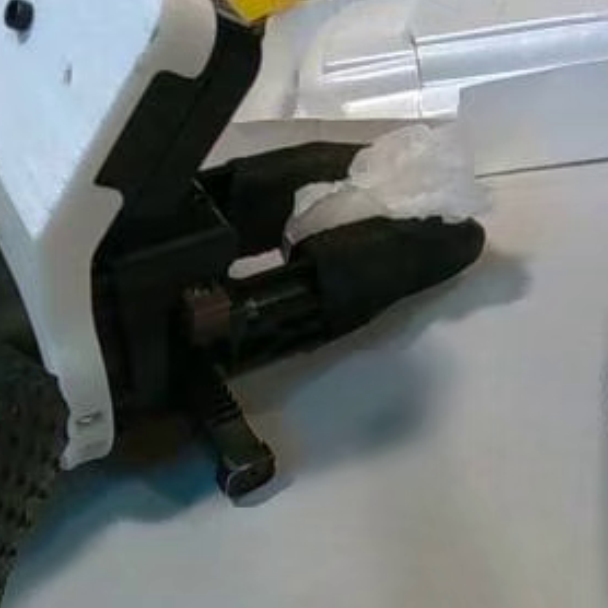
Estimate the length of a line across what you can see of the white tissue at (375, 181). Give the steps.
Physical span ≈ 4.2 cm
Edges: (297, 192), (472, 168)
Span in the image = √((472 − 297)² + (192 − 168)²) = 177 px
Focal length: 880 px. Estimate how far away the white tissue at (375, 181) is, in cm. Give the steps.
Depth = focal length × physical span ÷ span in the image = 880 × 4.2 ÷ 177 = 20.9 cm
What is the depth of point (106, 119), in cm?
13.5
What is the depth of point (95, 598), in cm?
18.1
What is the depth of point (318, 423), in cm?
20.2
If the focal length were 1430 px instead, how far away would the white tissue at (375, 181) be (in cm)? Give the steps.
Depth = focal length × physical span ÷ span in the image = 1430 × 4.2 ÷ 177 = 33.9 cm
